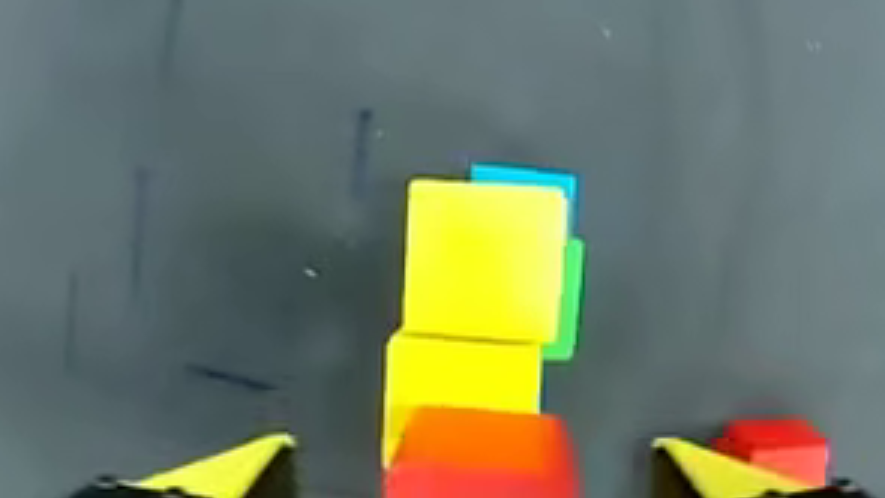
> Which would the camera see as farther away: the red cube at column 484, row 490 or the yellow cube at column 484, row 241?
yellow cube
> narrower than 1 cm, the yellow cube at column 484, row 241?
No
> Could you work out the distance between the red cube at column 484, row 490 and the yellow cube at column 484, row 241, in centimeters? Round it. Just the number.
5
